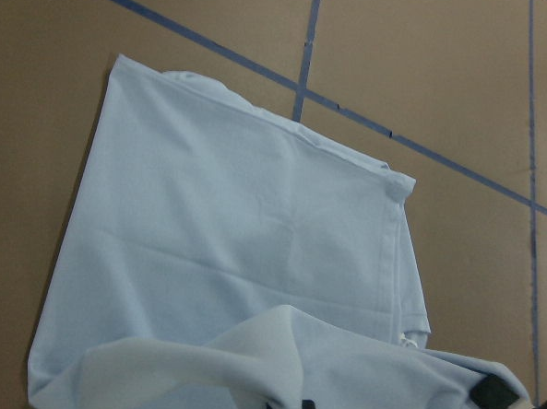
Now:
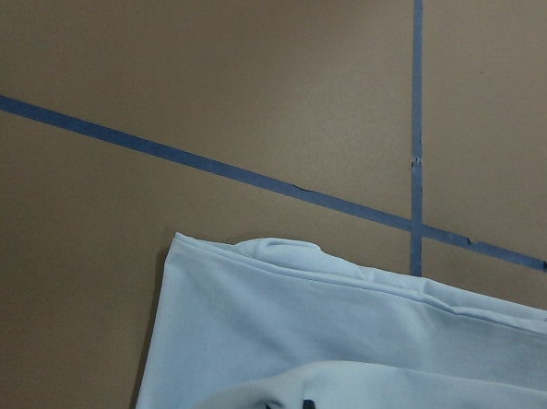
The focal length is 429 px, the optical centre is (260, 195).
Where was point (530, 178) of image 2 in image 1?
[393, 72]
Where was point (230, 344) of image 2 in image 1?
[154, 138]
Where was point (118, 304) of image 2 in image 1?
[73, 96]
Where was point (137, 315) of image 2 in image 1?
[87, 107]
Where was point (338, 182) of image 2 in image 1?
[246, 46]
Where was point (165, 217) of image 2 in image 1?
[111, 44]
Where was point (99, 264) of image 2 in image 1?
[59, 67]
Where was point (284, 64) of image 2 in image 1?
out of view
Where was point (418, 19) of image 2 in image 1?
out of view
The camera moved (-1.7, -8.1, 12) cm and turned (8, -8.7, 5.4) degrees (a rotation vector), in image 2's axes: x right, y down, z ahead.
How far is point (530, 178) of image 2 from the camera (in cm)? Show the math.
Match in image 1: (393, 72)
Lens distortion: small
Without the rotation = (393, 72) rotated by (-8, 8.7, -5.4) degrees = (453, 114)
Parallax in x = 453 - 530 = -77 px
Pixels from centre = 453 - 260 = 193 px
Depth = (focal length · move right - pixels from centre · move ahead) / parallax = (429 · (-1.7) - 193 · 12) / (-77) = (-729.3 - 2316) / (-77) = -3045.3 / (-77) = 39.5 cm
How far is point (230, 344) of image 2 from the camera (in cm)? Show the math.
Match in image 1: (154, 138)
Lens distortion: small
Without the rotation = (154, 138) rotated by (-8, 8.7, -5.4) degrees = (220, 206)
Parallax in y = 206 - 344 = -138 px
Pixels from centre = 206 - 195 = 11 px
Depth = (focal length · move down - pixels from centre · move ahead) / parallax = (429 · (-8.1) - 11 · 12) / (-138) = (-3474.9 - 132) / (-138) = -3606.9 / (-138) = 26.1 cm
